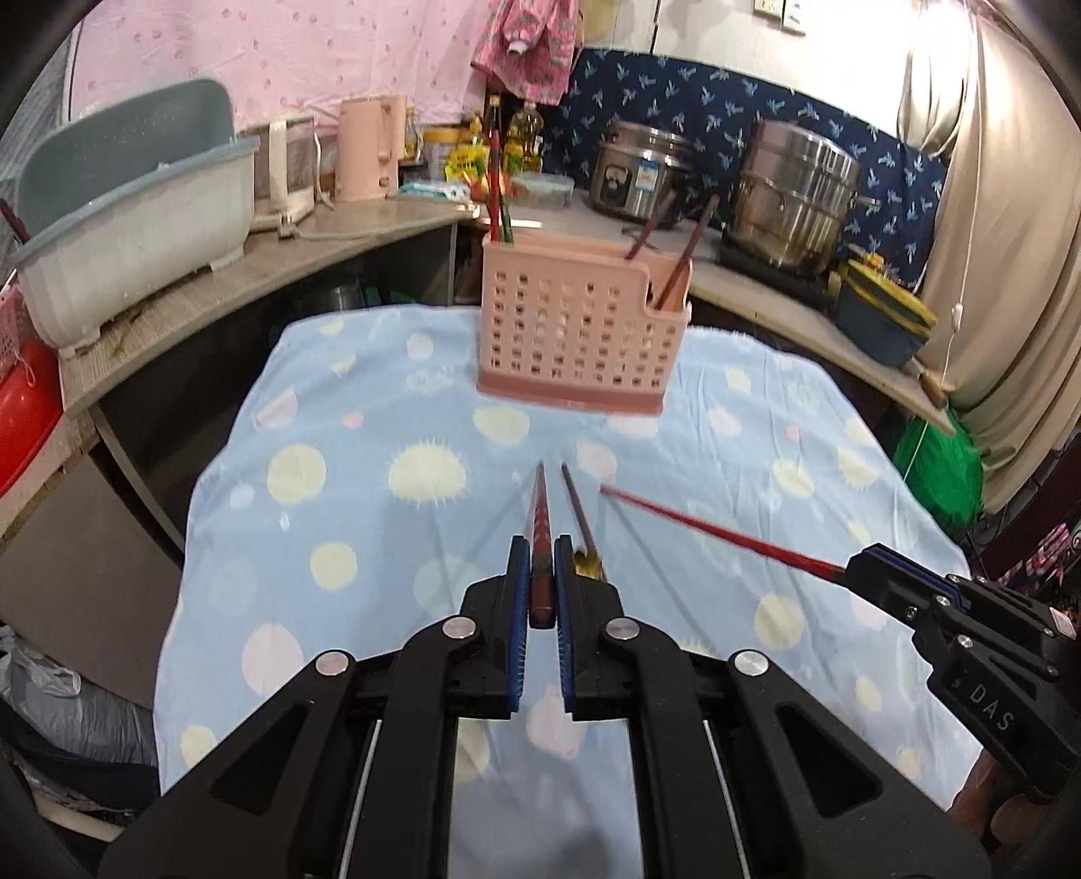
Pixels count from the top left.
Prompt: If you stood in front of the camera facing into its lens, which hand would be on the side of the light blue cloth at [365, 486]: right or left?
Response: Right

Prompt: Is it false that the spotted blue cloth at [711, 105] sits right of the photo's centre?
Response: No

